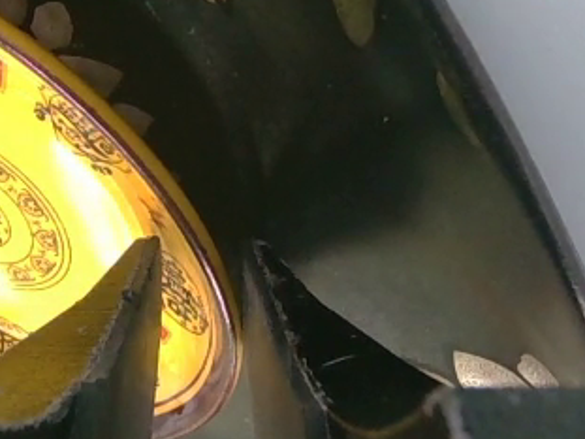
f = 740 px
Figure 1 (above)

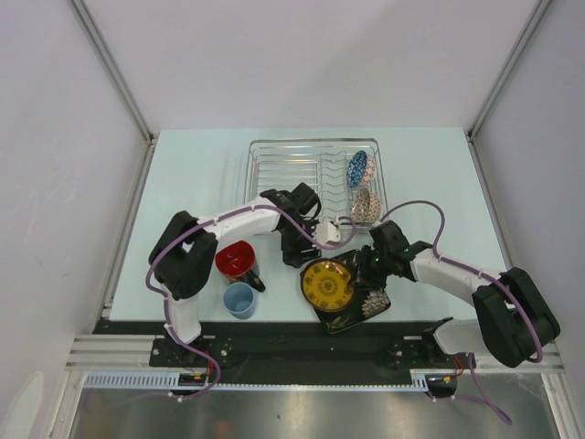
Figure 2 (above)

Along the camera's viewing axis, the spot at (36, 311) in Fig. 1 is 0.187 m out.
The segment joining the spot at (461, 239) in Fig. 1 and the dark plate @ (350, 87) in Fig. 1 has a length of 0.035 m.
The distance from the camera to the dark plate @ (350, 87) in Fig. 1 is 0.124 m.
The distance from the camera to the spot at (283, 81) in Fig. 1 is 0.129 m.
